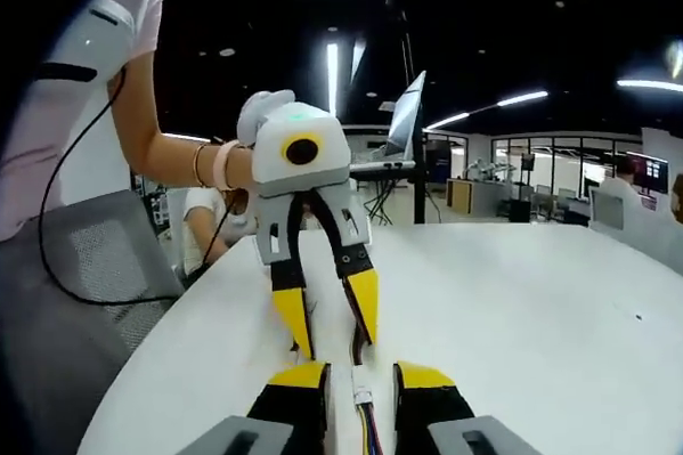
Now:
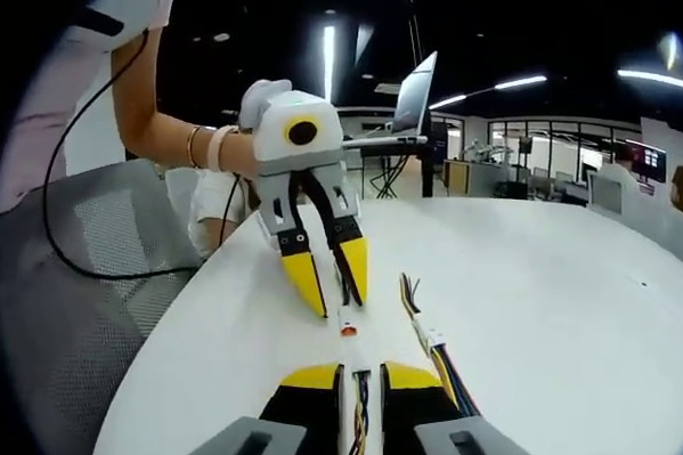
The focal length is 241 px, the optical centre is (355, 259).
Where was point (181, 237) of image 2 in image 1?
[166, 266]
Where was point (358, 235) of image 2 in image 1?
moved
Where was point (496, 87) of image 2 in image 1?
[499, 103]
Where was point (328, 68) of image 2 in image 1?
[333, 85]
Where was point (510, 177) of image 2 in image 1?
[513, 195]
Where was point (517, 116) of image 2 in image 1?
[520, 133]
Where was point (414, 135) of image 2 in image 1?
[401, 160]
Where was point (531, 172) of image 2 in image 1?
[534, 190]
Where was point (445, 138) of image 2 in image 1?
[448, 157]
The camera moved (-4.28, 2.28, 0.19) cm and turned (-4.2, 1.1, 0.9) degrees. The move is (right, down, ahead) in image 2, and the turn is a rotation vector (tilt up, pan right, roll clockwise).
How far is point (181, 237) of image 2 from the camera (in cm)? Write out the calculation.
Match in image 1: (166, 266)
Lens distortion: too large to triangulate
Estimated depth ≈ 25.2 cm
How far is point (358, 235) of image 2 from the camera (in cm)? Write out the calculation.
Match in image 1: it moved, so can't triangulate
Estimated depth ≈ 18.5 cm
